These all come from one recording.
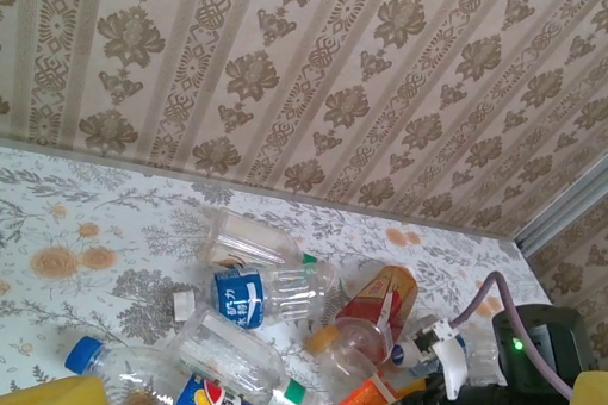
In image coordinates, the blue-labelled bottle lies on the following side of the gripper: left.
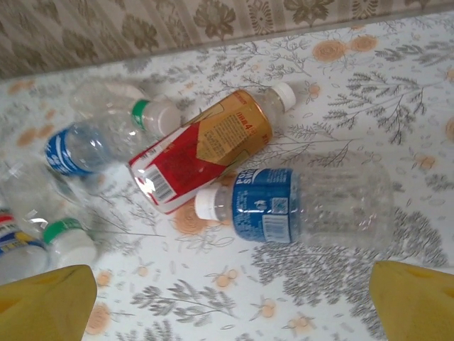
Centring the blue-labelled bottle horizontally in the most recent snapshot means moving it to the left.
